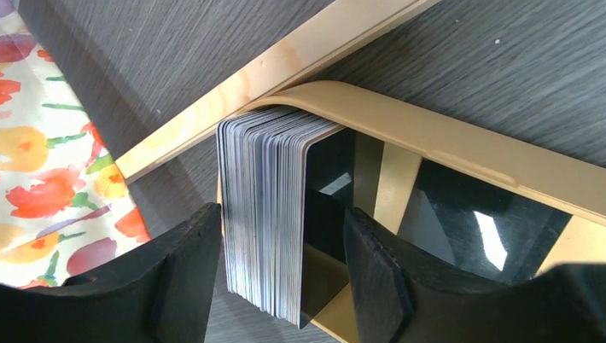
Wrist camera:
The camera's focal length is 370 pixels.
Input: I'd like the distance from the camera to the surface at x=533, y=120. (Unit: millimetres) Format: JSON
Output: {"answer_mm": 131}
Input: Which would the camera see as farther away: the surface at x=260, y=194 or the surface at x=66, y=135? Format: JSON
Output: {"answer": "surface at x=66, y=135"}
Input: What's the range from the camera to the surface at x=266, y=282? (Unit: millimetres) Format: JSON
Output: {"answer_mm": 145}
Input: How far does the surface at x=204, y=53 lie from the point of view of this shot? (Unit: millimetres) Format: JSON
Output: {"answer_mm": 201}
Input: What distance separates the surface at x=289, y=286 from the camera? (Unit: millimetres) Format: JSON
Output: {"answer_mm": 138}
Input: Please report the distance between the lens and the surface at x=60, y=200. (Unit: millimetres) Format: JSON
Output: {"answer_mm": 202}
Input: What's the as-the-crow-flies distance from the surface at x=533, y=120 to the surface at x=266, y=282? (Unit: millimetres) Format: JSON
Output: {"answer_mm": 114}
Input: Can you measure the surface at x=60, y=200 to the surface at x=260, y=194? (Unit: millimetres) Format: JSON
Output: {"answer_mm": 143}
